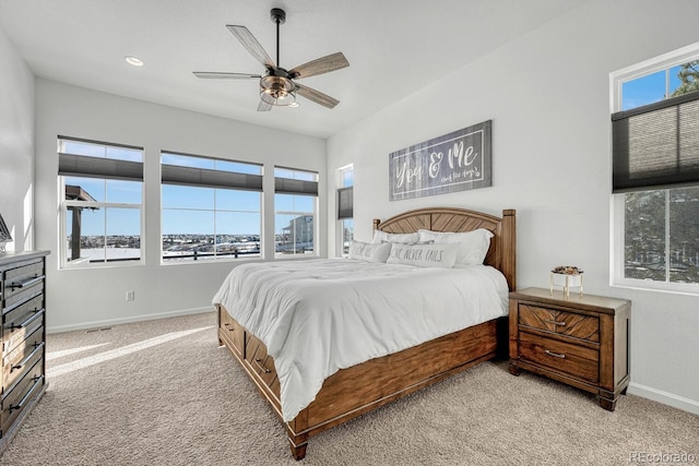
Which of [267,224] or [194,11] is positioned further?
[267,224]

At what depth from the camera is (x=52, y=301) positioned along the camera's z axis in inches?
143

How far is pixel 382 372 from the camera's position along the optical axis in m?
1.92

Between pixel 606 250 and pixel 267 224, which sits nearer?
pixel 606 250

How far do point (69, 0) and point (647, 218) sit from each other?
4699 mm

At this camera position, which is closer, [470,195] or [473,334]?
[473,334]

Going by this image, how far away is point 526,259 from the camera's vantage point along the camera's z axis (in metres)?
2.82

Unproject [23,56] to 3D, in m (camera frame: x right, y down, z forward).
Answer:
(-3.34, -1.81, 3.09)

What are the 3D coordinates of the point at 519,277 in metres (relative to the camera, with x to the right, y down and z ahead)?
(1.62, 0.43, 2.88)

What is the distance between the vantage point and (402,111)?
418 cm

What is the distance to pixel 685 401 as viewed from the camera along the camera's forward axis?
1981 millimetres

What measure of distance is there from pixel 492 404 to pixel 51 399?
307 cm

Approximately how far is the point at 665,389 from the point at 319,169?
5.10m

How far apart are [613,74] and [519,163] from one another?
886 mm

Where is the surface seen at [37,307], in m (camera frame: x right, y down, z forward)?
(-2.20, 0.52, 2.13)

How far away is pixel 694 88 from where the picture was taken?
203 cm

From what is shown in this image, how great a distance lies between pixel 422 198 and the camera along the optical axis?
390cm

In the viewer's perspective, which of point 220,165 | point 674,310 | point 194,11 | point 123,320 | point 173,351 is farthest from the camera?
point 220,165

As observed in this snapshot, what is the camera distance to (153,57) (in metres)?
3.11

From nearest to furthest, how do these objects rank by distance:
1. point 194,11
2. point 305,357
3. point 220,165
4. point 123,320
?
1. point 305,357
2. point 194,11
3. point 123,320
4. point 220,165

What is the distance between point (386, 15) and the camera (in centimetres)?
252

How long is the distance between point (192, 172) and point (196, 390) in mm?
3302

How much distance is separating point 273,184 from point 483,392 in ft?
13.9
